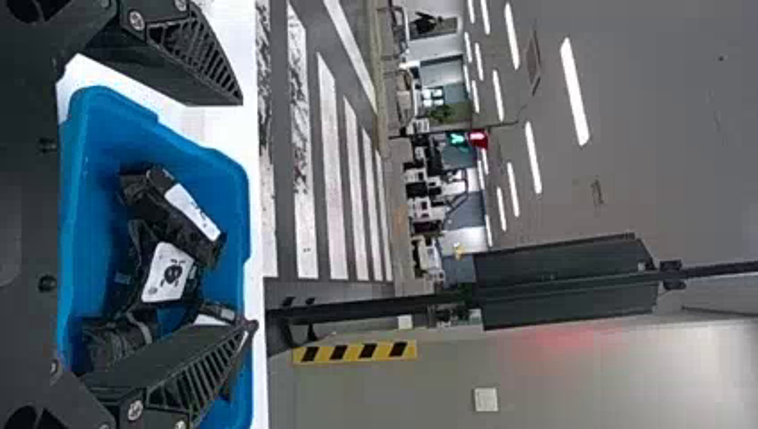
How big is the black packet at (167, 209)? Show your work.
Actual size ≈ 12.1 cm
Opposite edges: (130, 172), (217, 259)
Size in the image = √((217 − 130)² + (259 − 172)²) = 123 px
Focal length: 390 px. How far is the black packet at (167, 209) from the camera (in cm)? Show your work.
Depth = focal length × actual size / size in the image = 390 × 12.1 / 123 = 38.4 cm
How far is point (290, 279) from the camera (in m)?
2.61
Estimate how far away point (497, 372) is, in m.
2.24
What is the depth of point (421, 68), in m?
8.16
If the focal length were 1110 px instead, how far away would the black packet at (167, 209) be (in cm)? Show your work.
Depth = focal length × actual size / size in the image = 1110 × 12.1 / 123 = 109.2 cm
